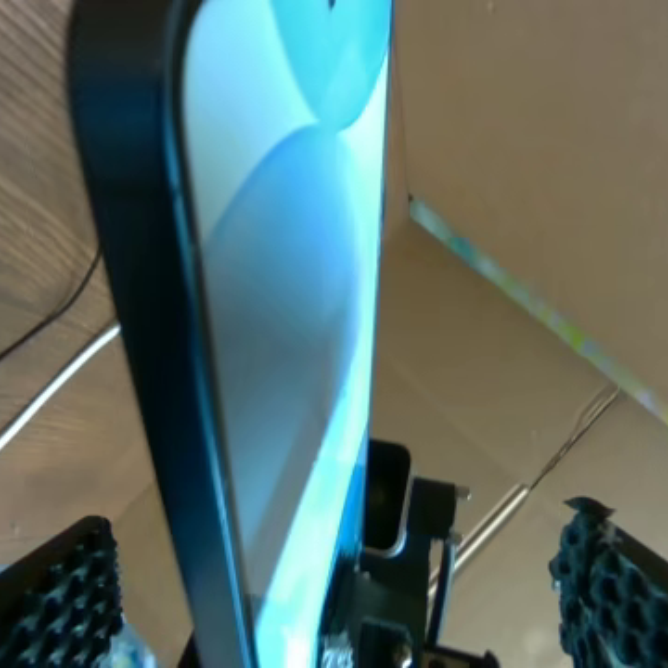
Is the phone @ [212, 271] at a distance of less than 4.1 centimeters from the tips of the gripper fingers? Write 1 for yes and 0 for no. 0
